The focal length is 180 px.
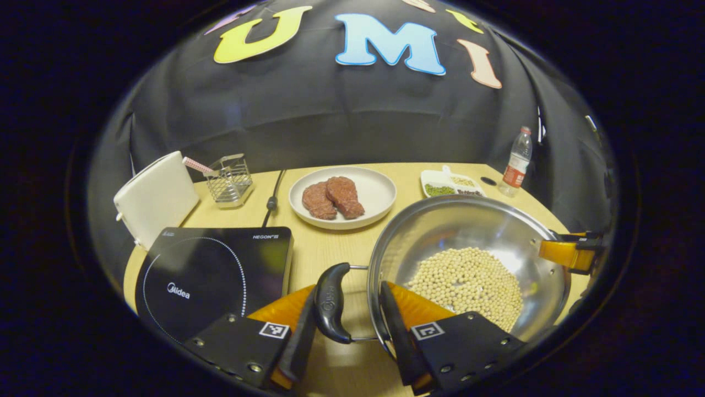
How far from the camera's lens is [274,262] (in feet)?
0.567

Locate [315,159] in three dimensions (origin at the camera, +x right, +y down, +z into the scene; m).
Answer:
(-0.119, -0.154, 0.534)

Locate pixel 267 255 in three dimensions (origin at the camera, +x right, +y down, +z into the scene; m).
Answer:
(-0.099, 0.069, 0.180)

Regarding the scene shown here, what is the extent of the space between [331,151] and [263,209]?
0.295m

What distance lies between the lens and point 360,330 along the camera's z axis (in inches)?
5.94

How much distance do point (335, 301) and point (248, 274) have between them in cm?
11.3

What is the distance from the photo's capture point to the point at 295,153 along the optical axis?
0.510 metres

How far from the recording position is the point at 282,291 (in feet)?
0.469

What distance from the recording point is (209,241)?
18.3 cm

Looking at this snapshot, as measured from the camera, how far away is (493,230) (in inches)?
8.32

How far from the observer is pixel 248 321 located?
2.40 inches

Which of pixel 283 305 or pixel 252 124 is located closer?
pixel 283 305

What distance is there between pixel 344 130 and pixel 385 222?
34.3 cm

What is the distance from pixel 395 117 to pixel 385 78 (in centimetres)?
14.5

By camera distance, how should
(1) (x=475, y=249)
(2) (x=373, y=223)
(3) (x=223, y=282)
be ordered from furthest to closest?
(2) (x=373, y=223) > (1) (x=475, y=249) > (3) (x=223, y=282)

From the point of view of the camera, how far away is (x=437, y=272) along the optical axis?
7.83 inches

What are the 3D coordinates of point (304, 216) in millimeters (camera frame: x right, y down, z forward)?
(-80, 27, 277)

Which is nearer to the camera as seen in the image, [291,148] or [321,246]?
[321,246]

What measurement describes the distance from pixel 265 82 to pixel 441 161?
662mm

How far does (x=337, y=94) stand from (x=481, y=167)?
586 millimetres

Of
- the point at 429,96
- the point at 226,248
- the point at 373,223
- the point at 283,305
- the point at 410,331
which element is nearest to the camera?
the point at 410,331

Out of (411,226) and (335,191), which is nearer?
(411,226)

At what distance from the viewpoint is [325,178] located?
1.374ft
